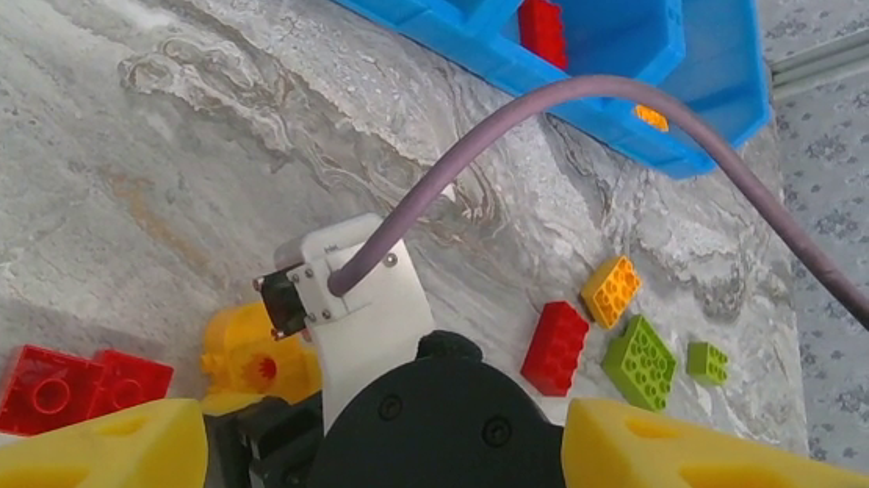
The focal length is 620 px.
Q: How far back from the lens is the yellow lego @ 245,365?
A: about 29.3 cm
Q: Horizontal alignment with the yellow lego @ 245,365 requires moving which way, left or right?
A: left
